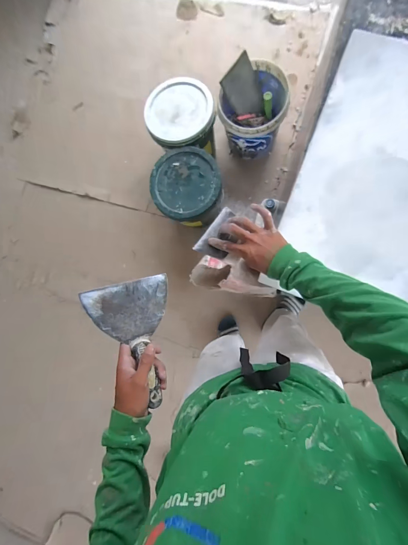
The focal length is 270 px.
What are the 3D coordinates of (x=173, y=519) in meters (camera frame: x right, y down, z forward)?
(-0.028, 0.225, 0.248)

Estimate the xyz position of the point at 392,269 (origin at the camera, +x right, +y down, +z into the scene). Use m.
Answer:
(0.388, -0.006, 0.559)

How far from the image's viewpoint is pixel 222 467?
0.29 meters

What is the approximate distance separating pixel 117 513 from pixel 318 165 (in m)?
0.70

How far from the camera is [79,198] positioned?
153.1cm

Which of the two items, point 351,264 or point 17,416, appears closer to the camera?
point 351,264

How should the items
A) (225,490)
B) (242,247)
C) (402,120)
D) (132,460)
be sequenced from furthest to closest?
(402,120) > (242,247) > (132,460) > (225,490)

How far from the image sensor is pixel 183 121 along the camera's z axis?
3.654ft

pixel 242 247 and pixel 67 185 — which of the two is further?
pixel 67 185

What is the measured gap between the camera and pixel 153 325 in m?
0.47

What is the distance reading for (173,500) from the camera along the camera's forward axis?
0.875ft

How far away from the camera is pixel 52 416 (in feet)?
5.45

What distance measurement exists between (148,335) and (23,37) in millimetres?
2087

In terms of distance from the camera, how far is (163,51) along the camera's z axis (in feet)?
4.86

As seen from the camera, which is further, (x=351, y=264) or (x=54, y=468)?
(x=54, y=468)

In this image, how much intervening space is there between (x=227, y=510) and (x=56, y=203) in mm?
1645

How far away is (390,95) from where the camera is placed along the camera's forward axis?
57.2 cm

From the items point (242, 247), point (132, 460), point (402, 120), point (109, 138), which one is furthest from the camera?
point (109, 138)

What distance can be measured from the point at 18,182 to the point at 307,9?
184.6cm

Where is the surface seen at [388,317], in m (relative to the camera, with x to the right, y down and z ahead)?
(0.239, 0.059, 0.351)

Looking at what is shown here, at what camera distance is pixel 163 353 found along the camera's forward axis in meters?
1.44

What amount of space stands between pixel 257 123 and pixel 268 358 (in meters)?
1.08

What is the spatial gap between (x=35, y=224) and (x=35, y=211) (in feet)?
0.27
